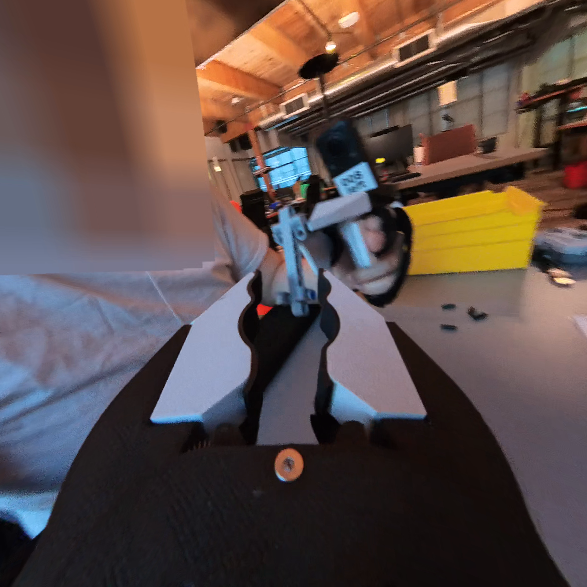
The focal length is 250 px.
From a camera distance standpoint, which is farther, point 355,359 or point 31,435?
point 31,435

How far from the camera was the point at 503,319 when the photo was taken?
309 mm

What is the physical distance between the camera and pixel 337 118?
24.7 centimetres

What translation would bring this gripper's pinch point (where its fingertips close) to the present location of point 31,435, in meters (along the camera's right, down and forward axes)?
(-0.217, 0.131, 0.052)

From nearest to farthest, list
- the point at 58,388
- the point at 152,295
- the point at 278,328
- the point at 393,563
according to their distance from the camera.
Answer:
the point at 393,563, the point at 58,388, the point at 152,295, the point at 278,328

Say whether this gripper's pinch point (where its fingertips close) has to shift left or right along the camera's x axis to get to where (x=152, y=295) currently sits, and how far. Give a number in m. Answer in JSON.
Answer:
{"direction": "left", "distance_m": 0.154}

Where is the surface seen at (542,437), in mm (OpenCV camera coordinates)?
(186, 107, 184)

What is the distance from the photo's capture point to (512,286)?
36.7 centimetres

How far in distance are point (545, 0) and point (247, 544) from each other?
7523 millimetres

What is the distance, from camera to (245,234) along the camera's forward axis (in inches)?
16.61

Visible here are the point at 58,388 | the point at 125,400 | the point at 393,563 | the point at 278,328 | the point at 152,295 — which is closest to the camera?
the point at 393,563

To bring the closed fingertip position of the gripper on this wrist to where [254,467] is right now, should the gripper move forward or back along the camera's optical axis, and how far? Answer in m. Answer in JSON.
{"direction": "back", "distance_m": 0.103}

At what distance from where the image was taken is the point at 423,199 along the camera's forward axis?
186.0 centimetres

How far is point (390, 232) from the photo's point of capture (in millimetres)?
203

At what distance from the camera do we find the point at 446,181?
137.8cm

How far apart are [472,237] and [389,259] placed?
267mm

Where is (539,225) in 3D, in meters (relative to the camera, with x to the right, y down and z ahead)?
(2.347, -0.648, 2.347)

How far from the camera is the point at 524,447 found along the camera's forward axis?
18.1cm

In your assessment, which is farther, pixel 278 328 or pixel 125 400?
pixel 278 328

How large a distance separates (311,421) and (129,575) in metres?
0.231

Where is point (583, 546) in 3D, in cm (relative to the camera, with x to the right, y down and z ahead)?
(15.7, 13.6, 13.3)

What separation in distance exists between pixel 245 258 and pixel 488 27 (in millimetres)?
7097

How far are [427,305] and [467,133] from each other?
2.703m

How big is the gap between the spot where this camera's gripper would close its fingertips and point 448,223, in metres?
0.380

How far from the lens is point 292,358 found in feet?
1.145

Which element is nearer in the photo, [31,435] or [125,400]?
[125,400]

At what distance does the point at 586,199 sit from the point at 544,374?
3949 mm
